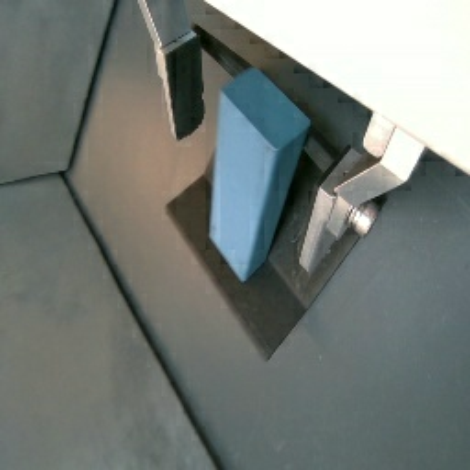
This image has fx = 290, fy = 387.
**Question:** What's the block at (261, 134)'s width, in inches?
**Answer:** Just about 1.7 in.

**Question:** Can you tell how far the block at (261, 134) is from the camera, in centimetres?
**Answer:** Approximately 12.9 cm.

